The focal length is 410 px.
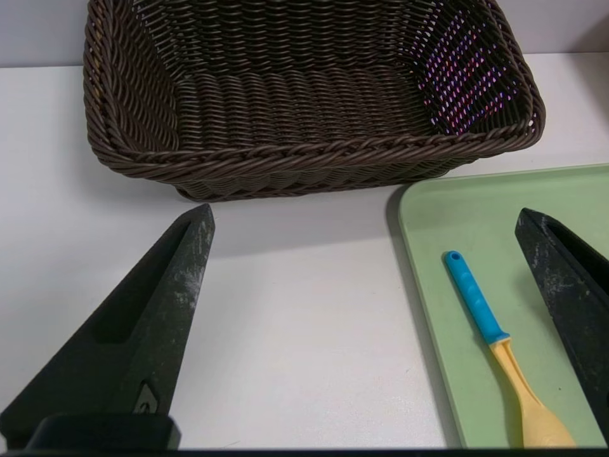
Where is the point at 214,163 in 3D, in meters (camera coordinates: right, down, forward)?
(-0.051, -0.037, 0.239)

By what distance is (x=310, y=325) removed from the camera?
29.9 centimetres

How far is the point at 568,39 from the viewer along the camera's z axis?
0.448 m

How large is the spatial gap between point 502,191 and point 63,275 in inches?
14.42

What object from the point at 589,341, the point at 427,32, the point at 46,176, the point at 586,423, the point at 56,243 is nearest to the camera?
the point at 589,341

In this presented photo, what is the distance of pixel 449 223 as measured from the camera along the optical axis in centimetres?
34.3

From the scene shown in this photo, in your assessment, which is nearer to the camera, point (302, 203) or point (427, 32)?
point (302, 203)

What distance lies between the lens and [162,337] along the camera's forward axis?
0.086 m

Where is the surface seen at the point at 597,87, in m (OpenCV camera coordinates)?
(0.335, -0.161, 0.442)

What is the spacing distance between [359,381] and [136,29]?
31.0cm

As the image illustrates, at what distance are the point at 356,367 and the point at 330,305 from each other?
4.9cm

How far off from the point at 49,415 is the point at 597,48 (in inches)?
24.00

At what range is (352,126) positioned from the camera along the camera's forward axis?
1.237ft

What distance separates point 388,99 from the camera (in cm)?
39.3

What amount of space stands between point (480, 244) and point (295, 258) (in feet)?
0.510

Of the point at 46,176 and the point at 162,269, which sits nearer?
the point at 162,269

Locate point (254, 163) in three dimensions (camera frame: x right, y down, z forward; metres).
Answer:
(-0.029, -0.038, 0.240)

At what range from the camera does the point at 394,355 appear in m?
0.292

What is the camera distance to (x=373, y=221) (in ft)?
1.125

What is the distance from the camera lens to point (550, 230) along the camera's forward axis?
0.102 m

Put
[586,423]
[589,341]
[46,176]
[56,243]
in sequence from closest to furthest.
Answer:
[589,341] < [586,423] < [56,243] < [46,176]

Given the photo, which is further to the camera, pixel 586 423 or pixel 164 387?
pixel 586 423

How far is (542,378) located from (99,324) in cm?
31.2
